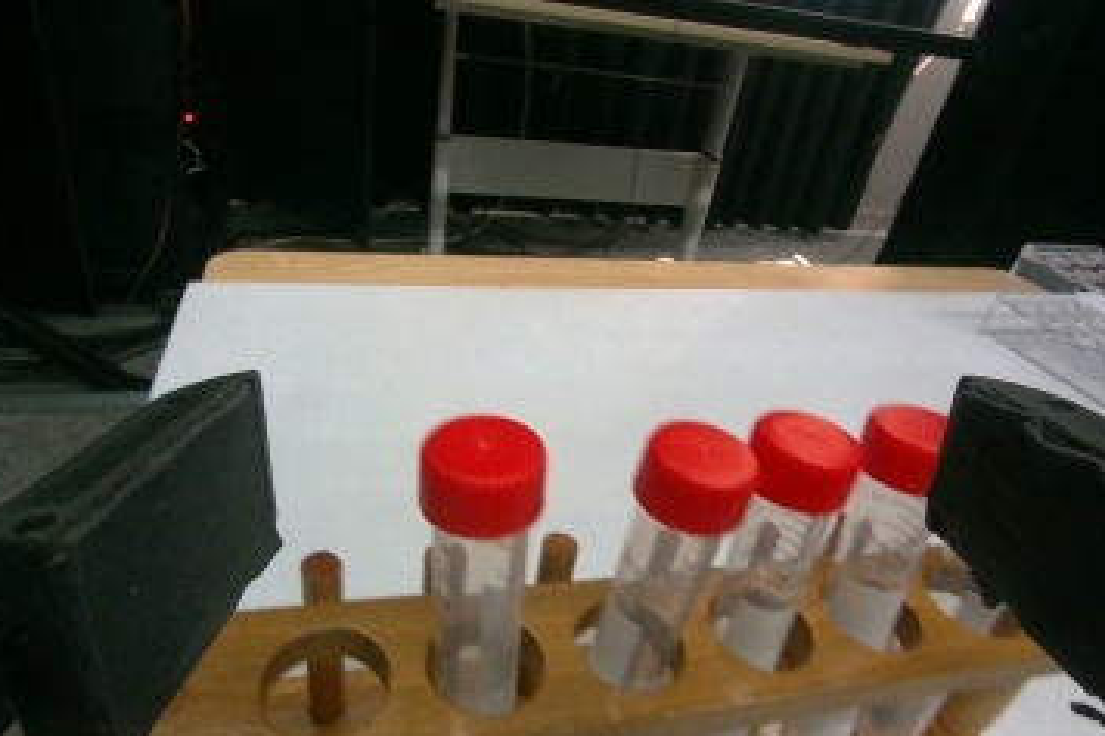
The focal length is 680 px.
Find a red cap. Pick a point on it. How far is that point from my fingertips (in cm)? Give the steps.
Where the fingertips would meet: pixel (594, 418), depth ≈ 11.4 cm
Red cap: pixel (699, 470), depth ≈ 10.9 cm
Ahead = object depth - fingertip depth = 10.9 - 11.4 = -0.5 cm
Right of the fingertips ≈ 1.7 cm
Down from the fingertips ≈ 0.8 cm
Straight-line distance = √(ahead² + right² + down²) = √((-0.5)² + 1.7² + 0.8²) = 1.9 cm
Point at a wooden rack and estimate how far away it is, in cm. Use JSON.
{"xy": [246, 703], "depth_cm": 11.6}
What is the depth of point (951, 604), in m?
0.165
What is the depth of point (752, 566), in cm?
13.1
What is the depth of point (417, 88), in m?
2.046
